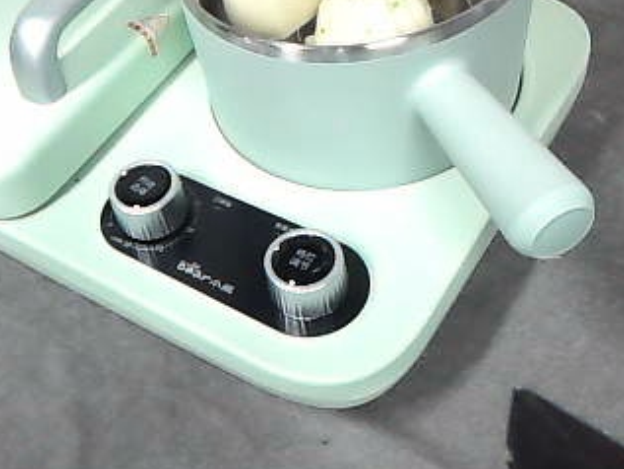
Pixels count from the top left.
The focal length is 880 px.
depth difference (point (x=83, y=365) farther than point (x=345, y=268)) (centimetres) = 6.0
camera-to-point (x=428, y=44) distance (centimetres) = 34.4
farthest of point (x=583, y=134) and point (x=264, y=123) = point (x=583, y=134)
